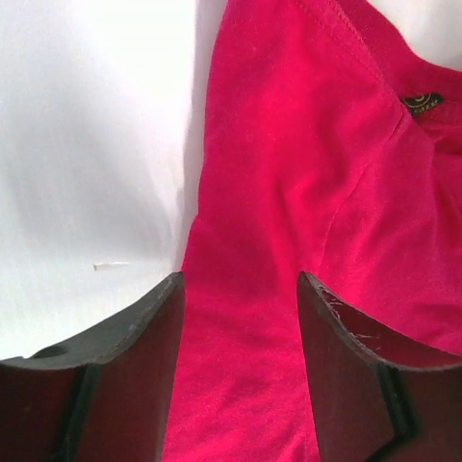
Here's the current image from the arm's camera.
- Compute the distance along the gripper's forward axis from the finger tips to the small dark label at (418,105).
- 6.9 centimeters
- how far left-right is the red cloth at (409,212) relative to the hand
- 8.1 centimeters right
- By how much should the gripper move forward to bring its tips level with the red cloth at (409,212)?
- 3.8 centimeters
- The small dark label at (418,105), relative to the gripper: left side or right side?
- right
